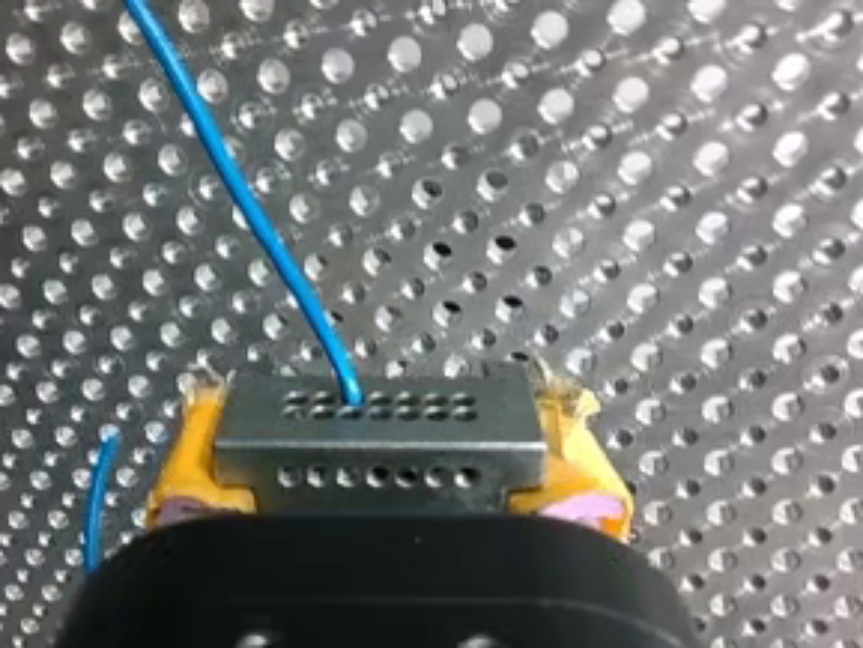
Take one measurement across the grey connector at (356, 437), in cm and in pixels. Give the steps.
True span: about 4.2 cm
Endpoints: (216, 437), (541, 437)
Apparent span = 541 - 216 = 325 px
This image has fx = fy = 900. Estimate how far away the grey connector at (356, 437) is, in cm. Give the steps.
Depth = focal length * true span / apparent span = 900 * 4.2 / 325 = 11.6 cm
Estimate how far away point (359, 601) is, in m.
0.079
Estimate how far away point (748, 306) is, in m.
0.264
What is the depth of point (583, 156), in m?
0.255
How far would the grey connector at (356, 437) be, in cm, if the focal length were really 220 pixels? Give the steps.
Depth = focal length * true span / apparent span = 220 * 4.2 / 325 = 2.8 cm
